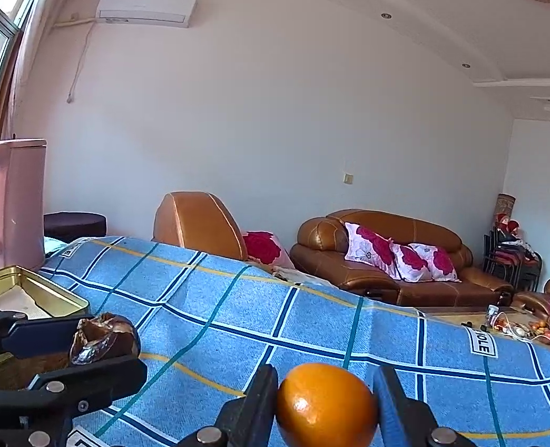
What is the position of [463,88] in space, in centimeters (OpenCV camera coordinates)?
(217.1, -178.8, 323.0)

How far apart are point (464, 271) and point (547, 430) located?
3204 mm

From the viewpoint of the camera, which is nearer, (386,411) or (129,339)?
(386,411)

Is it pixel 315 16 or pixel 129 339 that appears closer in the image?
pixel 129 339

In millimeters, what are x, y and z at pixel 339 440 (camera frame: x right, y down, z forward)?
(18, 66, 81)

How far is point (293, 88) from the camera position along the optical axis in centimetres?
264.4

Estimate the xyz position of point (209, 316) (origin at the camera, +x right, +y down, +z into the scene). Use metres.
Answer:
(-0.076, 0.103, 0.352)

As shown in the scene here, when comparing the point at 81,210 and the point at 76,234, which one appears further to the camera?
the point at 81,210

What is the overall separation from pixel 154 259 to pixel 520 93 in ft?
14.12

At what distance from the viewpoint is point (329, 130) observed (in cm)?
282.1

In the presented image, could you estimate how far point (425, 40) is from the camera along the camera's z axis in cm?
281.2

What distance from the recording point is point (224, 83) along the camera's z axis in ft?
8.06

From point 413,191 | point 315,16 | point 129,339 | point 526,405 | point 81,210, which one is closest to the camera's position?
point 129,339

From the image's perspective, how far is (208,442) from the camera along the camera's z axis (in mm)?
67

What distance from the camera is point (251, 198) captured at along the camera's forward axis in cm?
270.0

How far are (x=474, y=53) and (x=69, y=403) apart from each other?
3.89 metres

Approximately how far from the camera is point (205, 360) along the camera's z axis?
11.44 inches

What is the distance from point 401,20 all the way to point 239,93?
176.5 cm

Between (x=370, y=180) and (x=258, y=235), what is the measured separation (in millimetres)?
1413

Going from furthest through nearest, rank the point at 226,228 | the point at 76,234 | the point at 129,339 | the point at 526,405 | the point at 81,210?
the point at 81,210 > the point at 76,234 > the point at 226,228 > the point at 526,405 > the point at 129,339

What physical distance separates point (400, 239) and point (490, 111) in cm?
244.8

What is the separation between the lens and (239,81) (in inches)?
98.13

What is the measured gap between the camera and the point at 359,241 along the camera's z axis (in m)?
2.42
